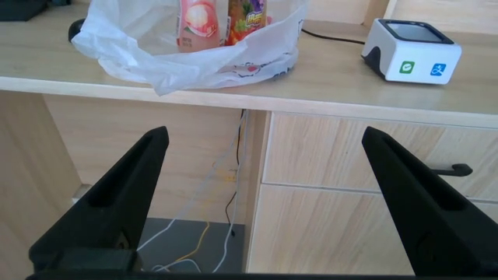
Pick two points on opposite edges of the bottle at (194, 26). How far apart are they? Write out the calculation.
True span ≈ 6.3 cm
Endpoints: (178, 26), (219, 26)
Span in the image = 219 - 178 = 41 px
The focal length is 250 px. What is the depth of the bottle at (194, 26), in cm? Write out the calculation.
Distance = focal length * true span / span in the image = 250 * 6.3 / 41 = 38.4 cm
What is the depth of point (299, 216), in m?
0.514
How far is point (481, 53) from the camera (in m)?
0.504
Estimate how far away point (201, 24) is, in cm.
39.3
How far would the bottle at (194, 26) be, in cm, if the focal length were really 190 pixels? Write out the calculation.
Distance = focal length * true span / span in the image = 190 * 6.3 / 41 = 29.2 cm
